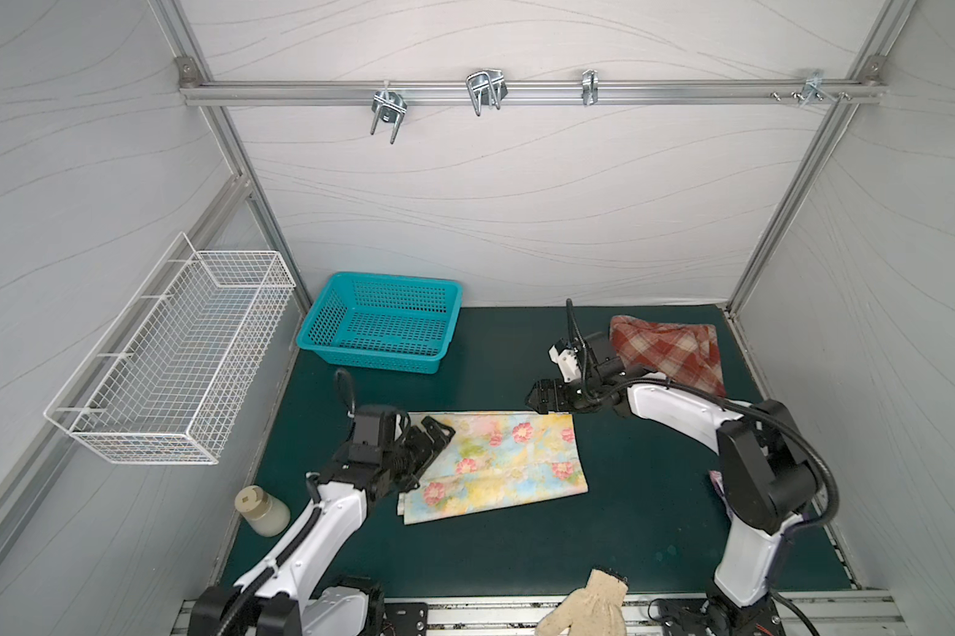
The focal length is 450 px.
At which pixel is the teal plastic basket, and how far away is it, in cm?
(378, 322), 120.5 cm
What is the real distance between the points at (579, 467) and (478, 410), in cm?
25.3
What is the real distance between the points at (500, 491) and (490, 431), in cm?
14.4
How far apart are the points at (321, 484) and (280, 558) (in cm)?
12.4
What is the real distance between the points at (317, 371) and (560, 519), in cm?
67.1
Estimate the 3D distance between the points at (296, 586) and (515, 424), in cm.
59.8
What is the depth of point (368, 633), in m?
0.681
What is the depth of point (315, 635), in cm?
51.3
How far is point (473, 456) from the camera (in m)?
0.935
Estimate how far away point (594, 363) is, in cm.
75.8
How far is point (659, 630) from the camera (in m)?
0.763
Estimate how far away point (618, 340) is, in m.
1.118
